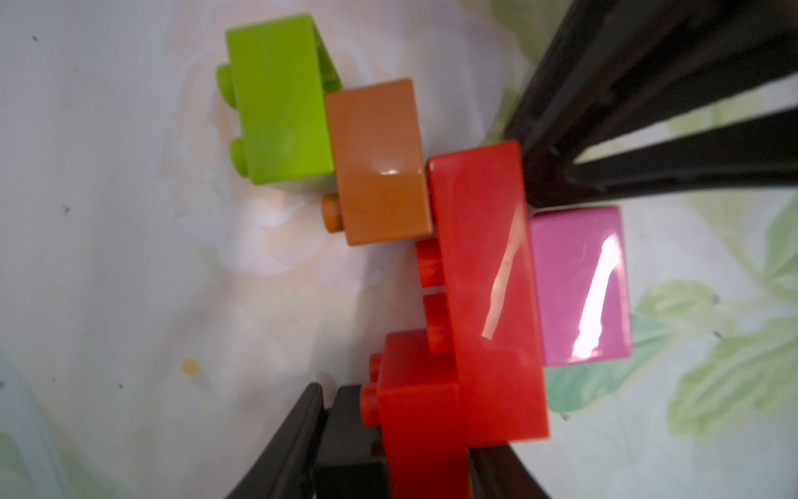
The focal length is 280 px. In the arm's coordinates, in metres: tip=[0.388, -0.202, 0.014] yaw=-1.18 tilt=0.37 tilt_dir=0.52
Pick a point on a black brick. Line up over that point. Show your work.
Black brick: at (346, 437)
Where the gripper would land: (390, 399)
Offset right in the picture ≈ -0.013 m
Offset up in the picture ≈ 0.001 m
Picture right, in the arm's axes = (cos(yaw), sin(yaw)) = (cos(-1.18), sin(-1.18)) = (0.381, -0.925)
Picture up, in the arm's axes = (-sin(yaw), cos(yaw)) = (0.925, 0.381)
Move = offset right × picture right + offset up × picture up = -0.013 × (0.381, -0.925) + 0.001 × (0.925, 0.381) = (-0.004, 0.012) m
Target = tip + move = (0.388, -0.202) + (-0.004, 0.012) = (0.384, -0.190) m
Distance to move = √((-0.004)² + 0.012²) = 0.013 m
Already lined up (within 0.02 m)? 0.013 < 0.02, so yes
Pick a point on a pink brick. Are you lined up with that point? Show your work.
Pink brick: at (579, 285)
Where the gripper would land: (390, 399)
Offset right in the picture ≈ 0.047 m
Offset up in the picture ≈ 0.042 m
Picture right, in the arm's axes = (cos(yaw), sin(yaw)) = (cos(-1.18), sin(-1.18)) = (0.381, -0.925)
Picture up, in the arm's axes = (-sin(yaw), cos(yaw)) = (0.925, 0.381)
Move = offset right × picture right + offset up × picture up = 0.047 × (0.381, -0.925) + 0.042 × (0.925, 0.381) = (0.057, -0.027) m
Target = tip + move = (0.388, -0.202) + (0.057, -0.027) = (0.445, -0.229) m
Distance to move = √(0.057² + (-0.027)²) = 0.063 m
Lined up (within 0.02 m)? 0.063 ≥ 0.02, so no
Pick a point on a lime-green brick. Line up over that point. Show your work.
Lime-green brick: at (281, 100)
Where the gripper would land: (390, 399)
Offset right in the picture ≈ -0.025 m
Offset up in the picture ≈ 0.085 m
Picture right, in the arm's axes = (cos(yaw), sin(yaw)) = (cos(-1.18), sin(-1.18)) = (0.381, -0.925)
Picture up, in the arm's axes = (-sin(yaw), cos(yaw)) = (0.925, 0.381)
Move = offset right × picture right + offset up × picture up = -0.025 × (0.381, -0.925) + 0.085 × (0.925, 0.381) = (0.069, 0.056) m
Target = tip + move = (0.388, -0.202) + (0.069, 0.056) = (0.457, -0.146) m
Distance to move = √(0.069² + 0.056²) = 0.089 m
Already lined up (within 0.02 m)? 0.089 ≥ 0.02, so no
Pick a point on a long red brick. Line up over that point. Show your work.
Long red brick: at (488, 346)
Where the gripper would land: (390, 399)
Offset right in the picture ≈ 0.024 m
Offset up in the picture ≈ 0.030 m
Picture right, in the arm's axes = (cos(yaw), sin(yaw)) = (cos(-1.18), sin(-1.18)) = (0.381, -0.925)
Picture up, in the arm's axes = (-sin(yaw), cos(yaw)) = (0.925, 0.381)
Move = offset right × picture right + offset up × picture up = 0.024 × (0.381, -0.925) + 0.030 × (0.925, 0.381) = (0.037, -0.011) m
Target = tip + move = (0.388, -0.202) + (0.037, -0.011) = (0.425, -0.213) m
Distance to move = √(0.037² + (-0.011)²) = 0.039 m
Already lined up (within 0.02 m)? 0.039 ≥ 0.02, so no
